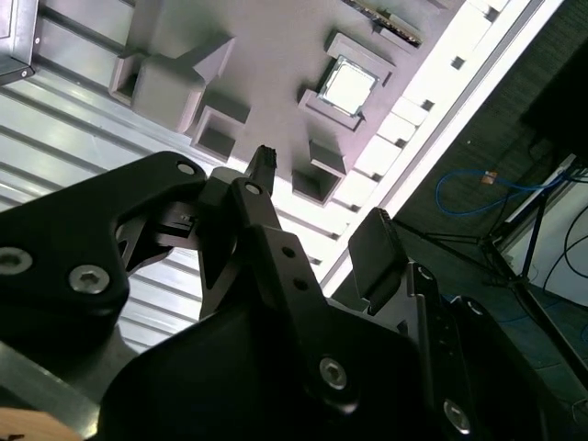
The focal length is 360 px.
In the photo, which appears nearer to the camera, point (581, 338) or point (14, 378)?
point (14, 378)

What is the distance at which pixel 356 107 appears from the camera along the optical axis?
11.85 inches

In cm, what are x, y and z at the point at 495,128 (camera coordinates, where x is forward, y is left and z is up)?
(121.0, -68.0, 30.3)

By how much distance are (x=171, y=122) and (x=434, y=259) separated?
1.48m

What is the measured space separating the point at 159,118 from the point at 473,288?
167.3 cm

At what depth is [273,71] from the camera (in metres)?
0.30

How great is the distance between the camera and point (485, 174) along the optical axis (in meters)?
1.30

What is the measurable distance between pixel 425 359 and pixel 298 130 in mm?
271

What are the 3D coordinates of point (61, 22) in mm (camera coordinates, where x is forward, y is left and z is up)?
(287, 185, 156)

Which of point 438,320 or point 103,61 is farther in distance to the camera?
point 103,61

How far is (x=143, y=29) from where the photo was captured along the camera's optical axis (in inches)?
11.19

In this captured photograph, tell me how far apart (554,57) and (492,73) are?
1058 millimetres

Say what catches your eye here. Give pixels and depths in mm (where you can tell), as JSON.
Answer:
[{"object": "cpu", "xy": [349, 87], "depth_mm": 292}, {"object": "tripod", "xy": [514, 266]}]

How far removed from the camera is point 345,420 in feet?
0.20

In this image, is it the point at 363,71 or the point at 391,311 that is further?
the point at 363,71

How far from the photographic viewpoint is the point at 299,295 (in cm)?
7.8

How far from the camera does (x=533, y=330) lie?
67.99 inches

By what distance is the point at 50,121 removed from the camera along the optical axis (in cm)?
33.0
